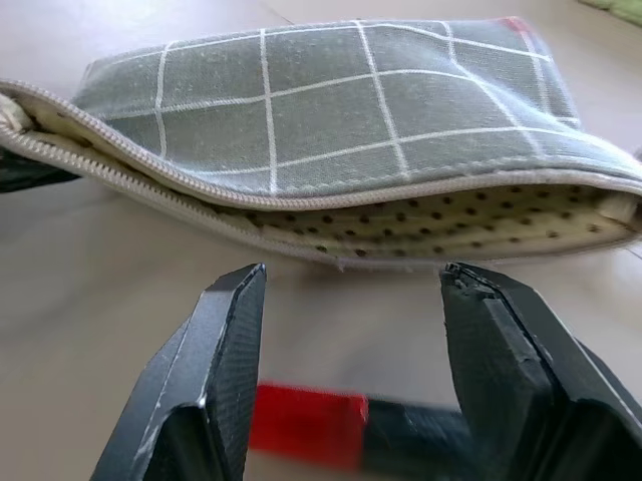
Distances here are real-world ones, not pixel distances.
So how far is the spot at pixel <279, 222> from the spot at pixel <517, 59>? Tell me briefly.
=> Somewhere around 12.3 cm.
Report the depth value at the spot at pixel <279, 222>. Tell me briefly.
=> Somewhere near 13.4 cm.
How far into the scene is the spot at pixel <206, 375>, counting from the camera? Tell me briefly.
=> Depth: 6.0 cm.
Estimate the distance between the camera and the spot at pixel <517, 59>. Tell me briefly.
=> Approximately 16.4 cm.
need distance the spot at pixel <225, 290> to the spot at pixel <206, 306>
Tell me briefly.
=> About 1.1 cm, straight-line.
